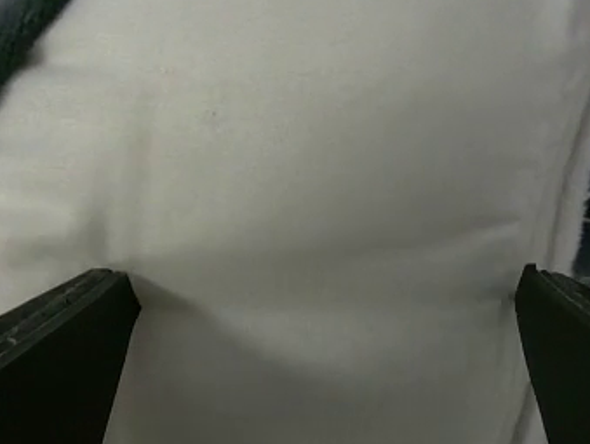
Query: what's the real distance pixel (352, 389) to pixel (23, 322)
Roughly is fine. Don't use digits.
Result: six centimetres
Query: What's the distance from my viewpoint to pixel (352, 389)? Roughly is fine. Don't use digits.
Result: fourteen centimetres
Query: Can you measure pixel (533, 352) to pixel (209, 32)? Roughly is fine. Don't use digits.
Result: nine centimetres
Query: Going by depth from the camera, is pixel (470, 342) the nearer one relative to pixel (23, 322)?
Result: no
Query: How long would a straight line from pixel (470, 342) to pixel (307, 376) be? Roughly is fine. Don't use digits.
Result: three centimetres
